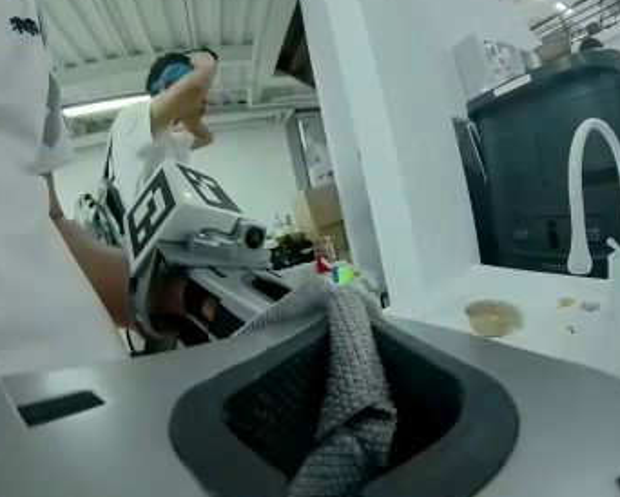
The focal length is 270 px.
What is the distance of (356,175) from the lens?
1575mm

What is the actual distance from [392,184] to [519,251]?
0.506 metres

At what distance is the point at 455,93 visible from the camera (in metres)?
1.708

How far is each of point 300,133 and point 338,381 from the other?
8.423ft

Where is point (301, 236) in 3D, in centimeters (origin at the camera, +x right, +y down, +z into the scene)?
(-5.7, -7.8, 189.6)

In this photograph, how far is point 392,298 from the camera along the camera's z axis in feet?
2.974

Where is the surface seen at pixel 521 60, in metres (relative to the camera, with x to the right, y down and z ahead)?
(1.924, -1.648, 1.664)

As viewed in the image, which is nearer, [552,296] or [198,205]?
[198,205]

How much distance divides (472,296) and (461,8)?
8.826ft

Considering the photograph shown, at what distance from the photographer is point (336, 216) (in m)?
1.799

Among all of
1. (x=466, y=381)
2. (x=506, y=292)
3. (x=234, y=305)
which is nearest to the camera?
(x=466, y=381)

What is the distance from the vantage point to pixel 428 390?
73 mm

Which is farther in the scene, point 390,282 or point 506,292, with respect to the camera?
point 390,282

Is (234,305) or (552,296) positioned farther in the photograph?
(552,296)

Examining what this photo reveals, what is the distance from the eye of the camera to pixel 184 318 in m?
0.191

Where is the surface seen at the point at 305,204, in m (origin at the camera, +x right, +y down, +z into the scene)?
(-0.033, -0.287, 1.783)

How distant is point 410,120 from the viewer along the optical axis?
25.89 inches

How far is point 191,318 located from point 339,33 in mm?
952

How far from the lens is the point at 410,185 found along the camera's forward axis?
67.8cm

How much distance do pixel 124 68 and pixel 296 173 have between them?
2.045 metres

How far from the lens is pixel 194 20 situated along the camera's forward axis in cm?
182.7

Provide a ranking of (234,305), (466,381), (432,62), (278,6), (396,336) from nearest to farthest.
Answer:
1. (466,381)
2. (396,336)
3. (234,305)
4. (432,62)
5. (278,6)

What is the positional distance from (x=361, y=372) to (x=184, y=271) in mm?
134
